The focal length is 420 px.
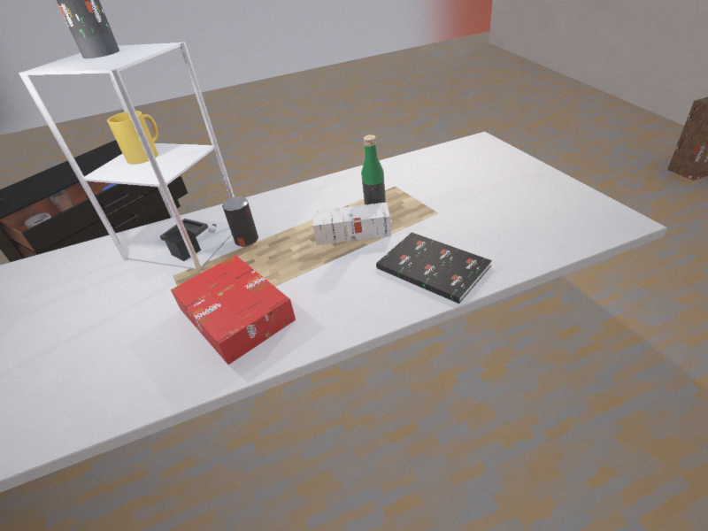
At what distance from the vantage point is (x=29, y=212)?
190.8 centimetres

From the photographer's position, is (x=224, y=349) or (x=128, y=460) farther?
(x=128, y=460)

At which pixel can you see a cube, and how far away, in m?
(179, 245), 1.087 m

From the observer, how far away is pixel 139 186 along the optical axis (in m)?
1.99

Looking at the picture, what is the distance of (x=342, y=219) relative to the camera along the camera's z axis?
1.08m

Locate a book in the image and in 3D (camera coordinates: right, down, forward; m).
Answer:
(434,266), at (0.186, 0.003, 0.975)

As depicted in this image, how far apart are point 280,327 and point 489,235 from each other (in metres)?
0.57

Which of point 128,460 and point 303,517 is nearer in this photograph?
point 303,517

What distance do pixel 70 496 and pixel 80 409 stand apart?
86.7 cm

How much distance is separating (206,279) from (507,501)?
1.05 meters

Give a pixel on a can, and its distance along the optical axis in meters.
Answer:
(240, 221), 1.094 meters

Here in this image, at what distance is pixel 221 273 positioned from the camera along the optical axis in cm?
96.3

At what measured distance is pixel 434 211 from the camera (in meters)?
1.19

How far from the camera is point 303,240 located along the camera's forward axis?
3.748 ft

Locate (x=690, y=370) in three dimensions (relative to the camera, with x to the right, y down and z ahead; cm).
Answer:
(119.0, 37.1, 150.0)

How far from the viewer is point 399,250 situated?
1039 millimetres

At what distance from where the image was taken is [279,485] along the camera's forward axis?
1336 mm

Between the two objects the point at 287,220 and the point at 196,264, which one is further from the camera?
the point at 287,220

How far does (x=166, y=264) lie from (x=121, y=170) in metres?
0.25

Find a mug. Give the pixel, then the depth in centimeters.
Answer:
(131, 137), 100.1 centimeters

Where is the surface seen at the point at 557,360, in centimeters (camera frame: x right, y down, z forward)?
(76.4, 35.6, 158.9)
